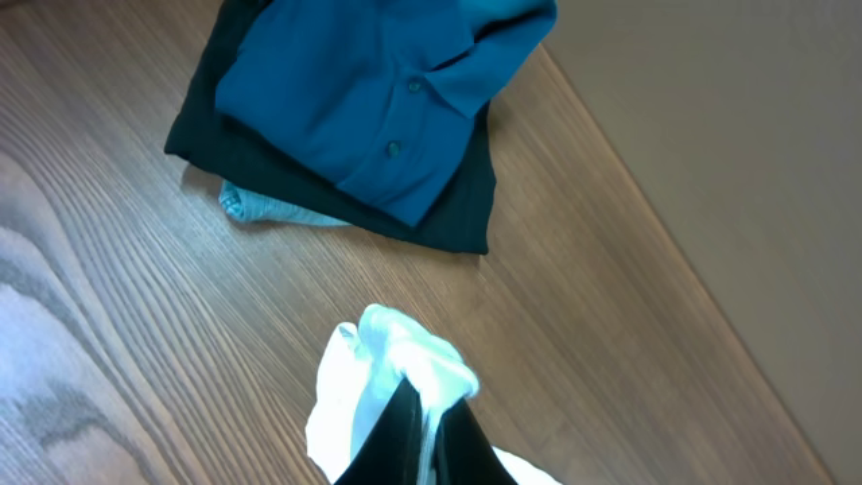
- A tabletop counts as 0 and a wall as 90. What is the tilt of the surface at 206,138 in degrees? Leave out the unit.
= 34
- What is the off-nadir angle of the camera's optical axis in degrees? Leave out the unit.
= 23
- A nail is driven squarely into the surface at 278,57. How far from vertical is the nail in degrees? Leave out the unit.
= 12
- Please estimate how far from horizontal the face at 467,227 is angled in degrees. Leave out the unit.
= 24
